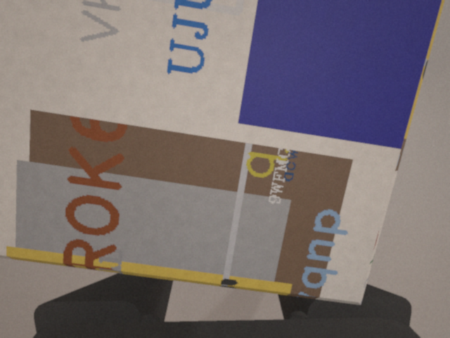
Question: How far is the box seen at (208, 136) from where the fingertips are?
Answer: ~0.100 m

